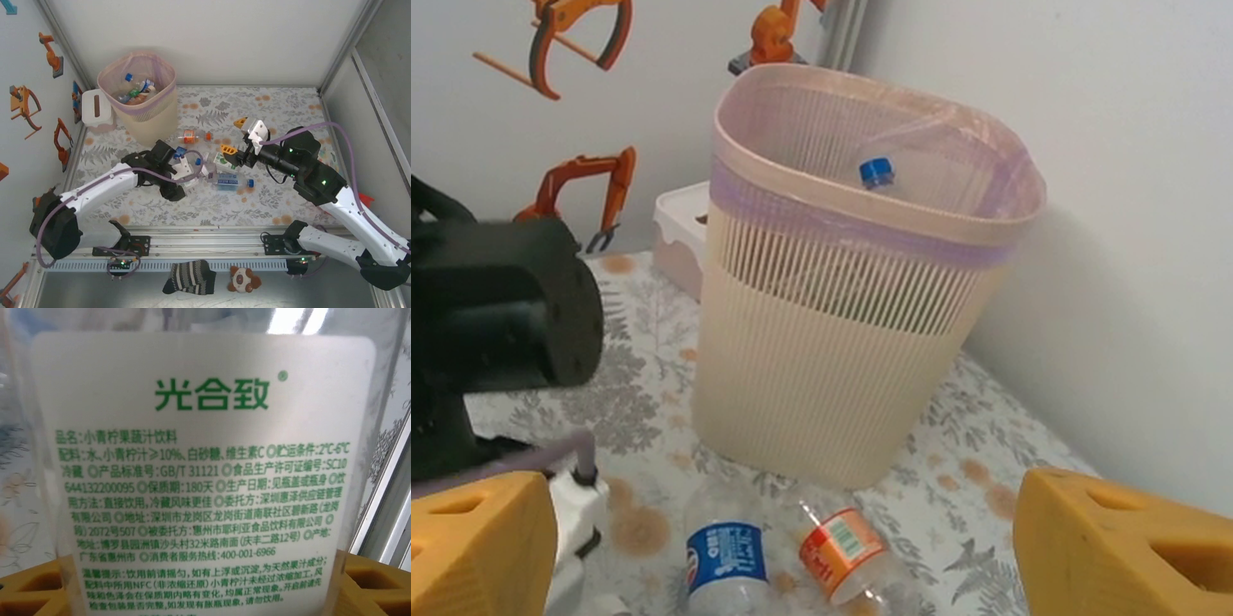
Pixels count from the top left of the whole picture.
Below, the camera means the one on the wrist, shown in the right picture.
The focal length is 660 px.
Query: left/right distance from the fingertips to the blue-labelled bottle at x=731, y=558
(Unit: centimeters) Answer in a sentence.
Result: The side-to-side move that centers the gripper on the blue-labelled bottle at x=731, y=558 is 3.6 cm to the left.
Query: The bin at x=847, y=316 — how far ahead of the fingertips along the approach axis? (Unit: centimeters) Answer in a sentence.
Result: Measured along the approach axis, the fingertips are short of the bin at x=847, y=316 by 35.0 cm.
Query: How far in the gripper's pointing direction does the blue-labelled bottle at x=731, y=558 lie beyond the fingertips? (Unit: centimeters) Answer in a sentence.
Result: Projected onto the approach axis, the distance from the fingertips to the blue-labelled bottle at x=731, y=558 comes to 24.7 cm.
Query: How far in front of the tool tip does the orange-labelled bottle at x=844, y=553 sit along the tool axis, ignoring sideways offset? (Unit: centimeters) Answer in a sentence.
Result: Along where the gripper points, the separation between its tips and the orange-labelled bottle at x=844, y=553 is 26.5 cm.
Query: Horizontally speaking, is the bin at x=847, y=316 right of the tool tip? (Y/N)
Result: Y.
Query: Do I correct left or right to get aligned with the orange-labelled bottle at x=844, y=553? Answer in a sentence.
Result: To line up with the orange-labelled bottle at x=844, y=553, the gripper must shift right.
